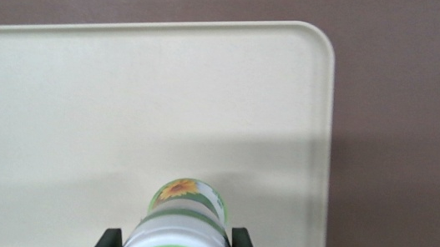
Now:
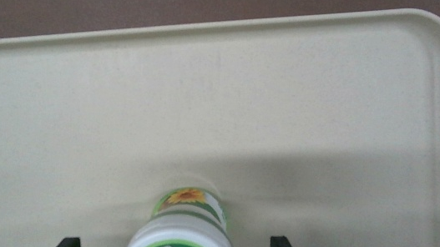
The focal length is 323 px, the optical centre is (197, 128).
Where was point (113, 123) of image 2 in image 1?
[81, 93]
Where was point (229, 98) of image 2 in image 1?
[167, 80]
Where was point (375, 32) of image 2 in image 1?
[276, 36]
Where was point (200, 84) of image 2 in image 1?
[146, 68]
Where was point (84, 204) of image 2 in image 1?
[59, 153]
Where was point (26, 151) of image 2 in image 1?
[15, 111]
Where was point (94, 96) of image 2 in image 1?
[67, 73]
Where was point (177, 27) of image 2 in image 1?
[129, 25]
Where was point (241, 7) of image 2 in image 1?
[179, 11]
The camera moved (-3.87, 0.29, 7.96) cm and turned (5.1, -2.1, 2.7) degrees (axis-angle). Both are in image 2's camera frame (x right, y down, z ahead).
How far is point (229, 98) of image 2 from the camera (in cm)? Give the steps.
Match in image 1: (167, 80)
Lens distortion: small
Corrected for the turn = (167, 80) rotated by (-5.1, 2.1, -2.7) degrees = (178, 110)
Shift in x = 178 - 229 = -51 px
Pixels from centre = 178 - 197 = -19 px
Depth = (focal length · move right - pixels from centre · move ahead) / shift = (323 · (-3.87) - (-19) · 7.96) / (-51) = (-1250.01 - (-151.24)) / (-51) = -1098.77 / (-51) = 21.5 cm
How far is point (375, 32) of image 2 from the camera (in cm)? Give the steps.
Match in image 1: (276, 36)
Lens distortion: small
Corrected for the turn = (276, 36) rotated by (-5.1, 2.1, -2.7) degrees = (283, 62)
Shift in x = 283 - 375 = -92 px
Pixels from centre = 283 - 197 = 86 px
Depth = (focal length · move right - pixels from centre · move ahead) / shift = (323 · (-3.87) - 86 · 7.96) / (-92) = (-1250.01 - 684.56) / (-92) = -1934.57 / (-92) = 21.0 cm
